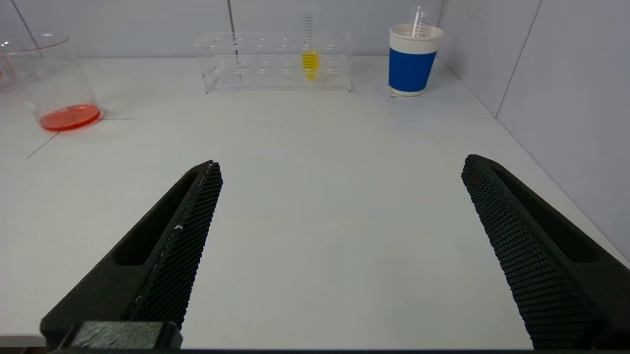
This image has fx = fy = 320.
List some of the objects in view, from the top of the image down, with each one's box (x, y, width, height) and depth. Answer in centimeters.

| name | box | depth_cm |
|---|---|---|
| clear plastic tube | [409, 5, 20, 33] | 48.5 |
| clear plastic tube | [302, 6, 17, 76] | 49.4 |
| blue paper cup | [388, 24, 55, 72] | 45.5 |
| clear plastic beaker | [0, 33, 103, 98] | 39.0 |

